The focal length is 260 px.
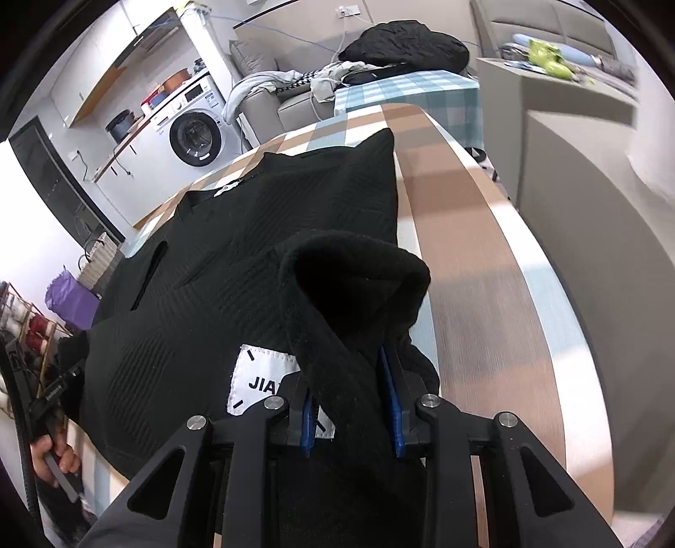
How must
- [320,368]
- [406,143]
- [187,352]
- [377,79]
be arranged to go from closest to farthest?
[320,368] < [187,352] < [406,143] < [377,79]

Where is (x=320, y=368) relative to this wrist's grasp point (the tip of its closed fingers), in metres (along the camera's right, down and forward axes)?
(-0.011, -0.009, -0.039)

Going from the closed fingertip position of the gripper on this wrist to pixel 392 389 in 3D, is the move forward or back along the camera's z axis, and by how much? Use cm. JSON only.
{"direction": "back", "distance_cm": 4.1}

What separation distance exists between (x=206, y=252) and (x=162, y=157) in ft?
7.52

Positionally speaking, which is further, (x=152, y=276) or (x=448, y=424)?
(x=152, y=276)

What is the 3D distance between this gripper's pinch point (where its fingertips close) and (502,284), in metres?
0.11

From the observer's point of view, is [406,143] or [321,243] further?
[406,143]

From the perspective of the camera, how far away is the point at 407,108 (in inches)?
14.88

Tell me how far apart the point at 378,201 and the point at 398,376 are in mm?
150

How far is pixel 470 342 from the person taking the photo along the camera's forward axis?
0.13m

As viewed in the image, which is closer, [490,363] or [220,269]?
[490,363]

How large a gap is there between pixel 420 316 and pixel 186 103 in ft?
7.52

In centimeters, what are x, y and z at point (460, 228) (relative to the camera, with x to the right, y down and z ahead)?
(8.6, -5.0, 18.3)

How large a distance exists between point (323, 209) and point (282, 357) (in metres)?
0.13

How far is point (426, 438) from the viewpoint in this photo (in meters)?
0.07

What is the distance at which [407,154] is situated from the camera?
0.27 meters

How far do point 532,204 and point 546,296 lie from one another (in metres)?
0.18

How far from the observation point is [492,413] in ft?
0.35

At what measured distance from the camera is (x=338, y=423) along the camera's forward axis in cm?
8.1

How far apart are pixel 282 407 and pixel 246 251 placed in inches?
7.44

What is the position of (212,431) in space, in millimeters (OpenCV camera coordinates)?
(-44, 45, 67)

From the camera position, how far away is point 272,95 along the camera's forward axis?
4.408 feet

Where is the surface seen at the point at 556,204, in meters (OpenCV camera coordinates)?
(0.209, -0.089, 0.185)

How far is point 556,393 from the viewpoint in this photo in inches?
3.84

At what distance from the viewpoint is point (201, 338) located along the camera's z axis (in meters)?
0.19

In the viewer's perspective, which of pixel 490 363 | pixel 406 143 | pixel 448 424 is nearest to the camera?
pixel 448 424

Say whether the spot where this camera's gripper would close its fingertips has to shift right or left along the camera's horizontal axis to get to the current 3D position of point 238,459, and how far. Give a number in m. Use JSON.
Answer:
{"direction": "left", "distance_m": 0.031}
